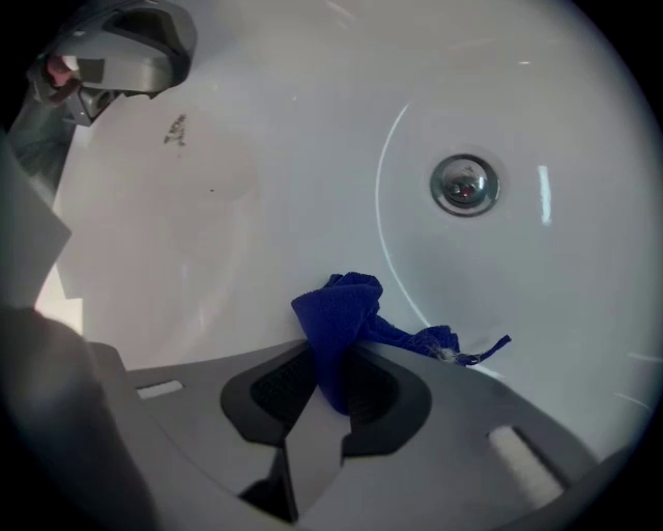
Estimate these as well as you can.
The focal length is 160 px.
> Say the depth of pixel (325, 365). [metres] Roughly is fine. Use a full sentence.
Relative to the camera, pixel (325, 365) sits at a depth of 0.09 m.
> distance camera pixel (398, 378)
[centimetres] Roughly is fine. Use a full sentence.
Pixel (398, 378) lies at roughly 5 cm from the camera.
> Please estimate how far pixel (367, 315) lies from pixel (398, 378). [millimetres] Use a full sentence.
Pixel (367, 315) and pixel (398, 378) are 50 mm apart.
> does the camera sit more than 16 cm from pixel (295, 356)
No.
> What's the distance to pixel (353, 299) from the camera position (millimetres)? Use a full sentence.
In camera coordinates, pixel (353, 299) has a depth of 102 mm.
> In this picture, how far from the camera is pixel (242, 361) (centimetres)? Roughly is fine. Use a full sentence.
The camera is separated from pixel (242, 361) by 6 cm.
